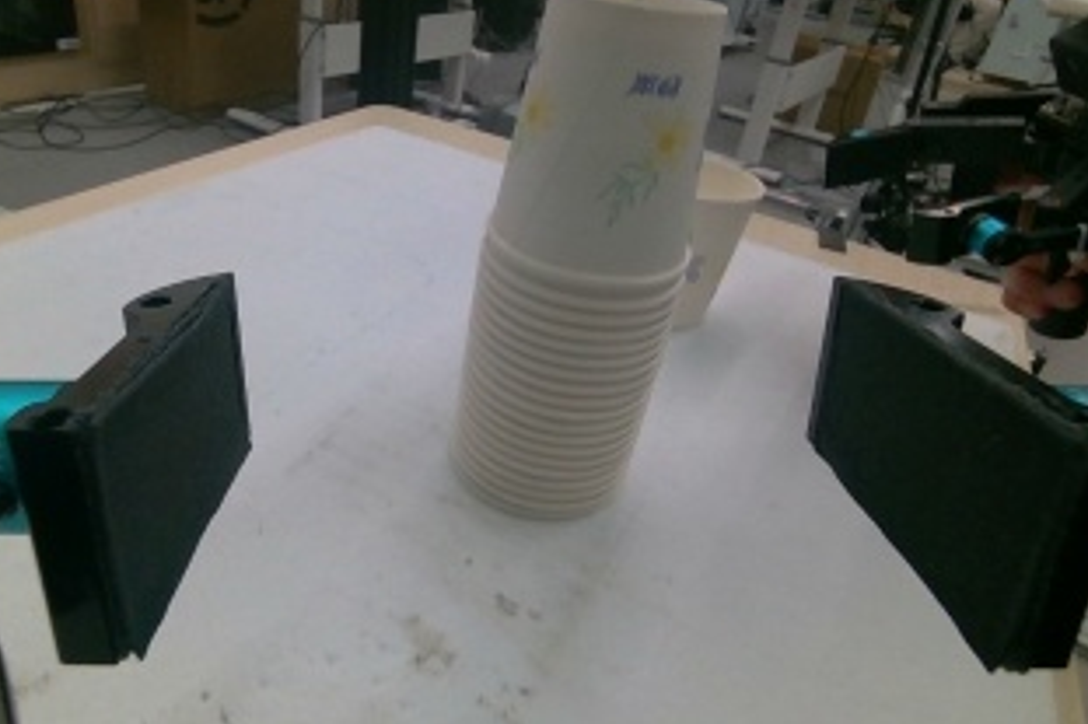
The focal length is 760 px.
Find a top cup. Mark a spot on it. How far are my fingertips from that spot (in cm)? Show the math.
Where the fingertips would meet: pixel (526, 360), depth ≈ 11.4 cm
Top cup: pixel (592, 208), depth ≈ 22.9 cm
Ahead = object depth − fingertip depth = 22.9 − 11.4 = 11.5 cm
Right of the fingertips ≈ 3.0 cm
Down from the fingertips ≈ -3.8 cm
Distance = √(ahead² + right² + down²) = √(11.5² + 3.0² + (-3.8)²) = 12.5 cm
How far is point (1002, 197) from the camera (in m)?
0.296
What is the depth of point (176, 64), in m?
2.454
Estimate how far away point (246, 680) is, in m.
0.219
